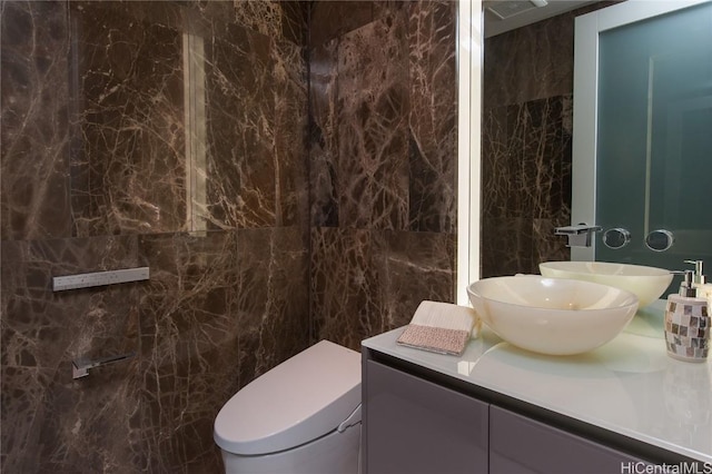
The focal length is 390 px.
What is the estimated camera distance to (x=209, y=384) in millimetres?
1584

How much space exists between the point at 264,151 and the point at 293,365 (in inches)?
36.1

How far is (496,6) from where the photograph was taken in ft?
4.33

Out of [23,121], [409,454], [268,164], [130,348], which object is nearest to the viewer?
[409,454]

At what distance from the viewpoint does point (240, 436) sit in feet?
3.73

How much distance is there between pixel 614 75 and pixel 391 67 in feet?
2.49

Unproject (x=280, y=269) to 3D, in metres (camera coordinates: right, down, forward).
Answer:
(-0.35, 0.15, 1.81)

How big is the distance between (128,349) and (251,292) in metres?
0.50

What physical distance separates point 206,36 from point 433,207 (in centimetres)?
110

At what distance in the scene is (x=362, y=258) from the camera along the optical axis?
1685mm

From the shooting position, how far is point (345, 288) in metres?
1.76

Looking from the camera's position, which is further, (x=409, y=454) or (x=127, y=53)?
(x=127, y=53)

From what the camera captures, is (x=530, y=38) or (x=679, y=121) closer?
(x=679, y=121)

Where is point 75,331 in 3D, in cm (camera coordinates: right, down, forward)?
(-92, 31, 127)

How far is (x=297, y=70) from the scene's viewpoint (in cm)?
186

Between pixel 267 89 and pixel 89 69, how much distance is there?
670 mm

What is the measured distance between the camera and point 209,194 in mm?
1553

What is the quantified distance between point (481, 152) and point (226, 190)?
3.29 feet

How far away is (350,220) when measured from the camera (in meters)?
1.73

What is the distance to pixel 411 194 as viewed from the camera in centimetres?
148

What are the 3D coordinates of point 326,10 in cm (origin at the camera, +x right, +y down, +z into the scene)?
(-14, -105, 181)

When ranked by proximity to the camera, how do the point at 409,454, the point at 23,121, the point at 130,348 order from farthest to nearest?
the point at 130,348
the point at 23,121
the point at 409,454

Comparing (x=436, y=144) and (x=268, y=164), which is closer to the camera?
(x=436, y=144)
